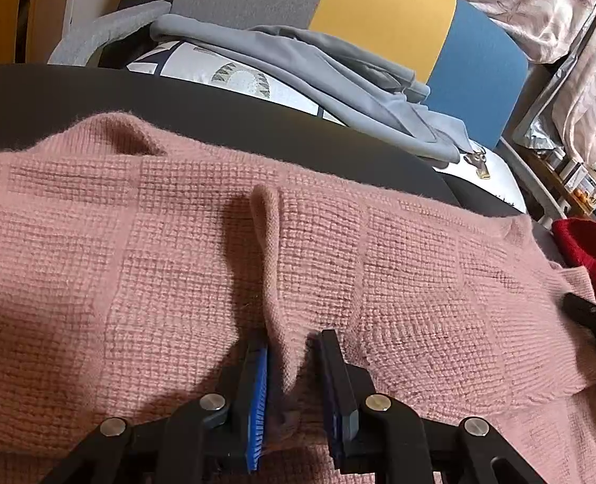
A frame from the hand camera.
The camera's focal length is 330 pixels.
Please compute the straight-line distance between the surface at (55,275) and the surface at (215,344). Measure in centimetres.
about 7.1 centimetres
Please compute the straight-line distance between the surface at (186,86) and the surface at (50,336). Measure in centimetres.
about 24.7 centimetres
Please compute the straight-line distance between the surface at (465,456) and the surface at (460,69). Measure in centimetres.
about 104.2 centimetres
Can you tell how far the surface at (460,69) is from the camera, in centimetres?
about 79.1 centimetres
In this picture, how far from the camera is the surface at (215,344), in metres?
about 0.111 metres
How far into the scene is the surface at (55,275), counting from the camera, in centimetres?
about 10.0 centimetres
